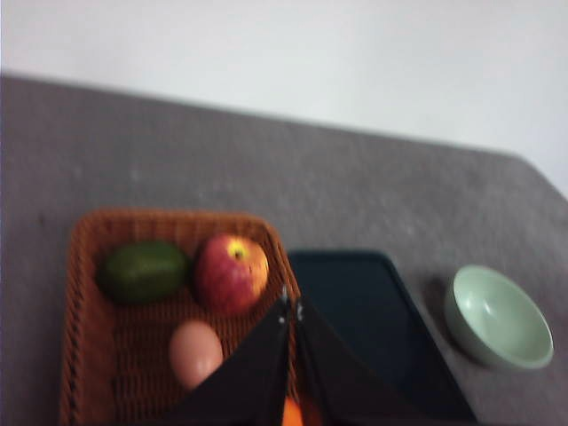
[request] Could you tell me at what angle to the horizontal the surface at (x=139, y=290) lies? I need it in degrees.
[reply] 71
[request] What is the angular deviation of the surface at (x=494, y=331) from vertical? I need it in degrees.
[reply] 89
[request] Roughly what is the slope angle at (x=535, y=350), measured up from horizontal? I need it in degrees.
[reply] 71
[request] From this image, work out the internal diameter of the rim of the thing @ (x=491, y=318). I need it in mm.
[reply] 134
